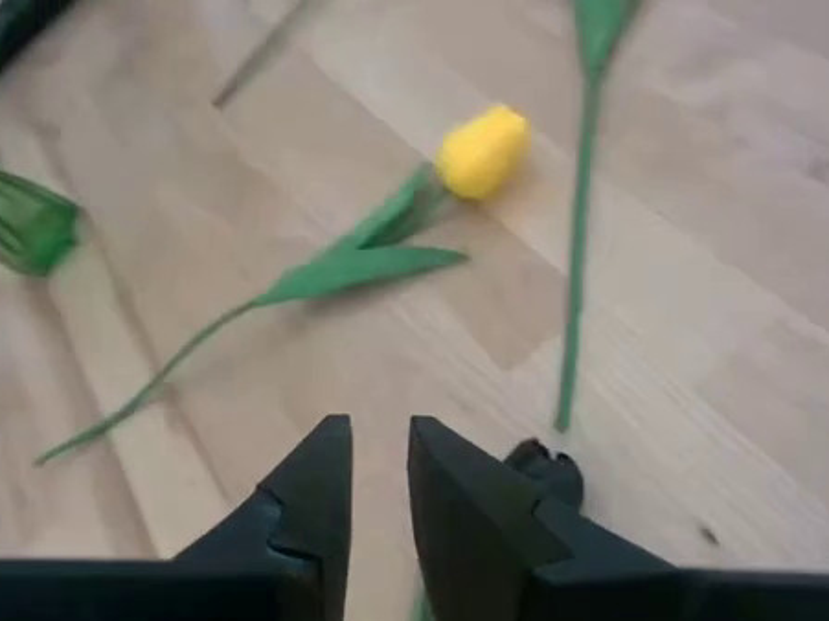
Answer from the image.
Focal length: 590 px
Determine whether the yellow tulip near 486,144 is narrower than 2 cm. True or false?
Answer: false
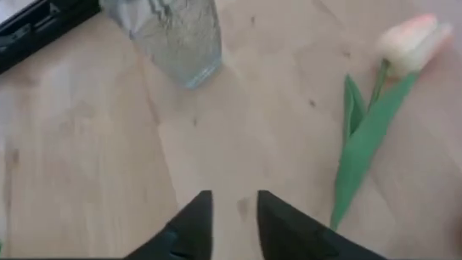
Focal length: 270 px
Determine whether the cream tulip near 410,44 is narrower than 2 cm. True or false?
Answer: false
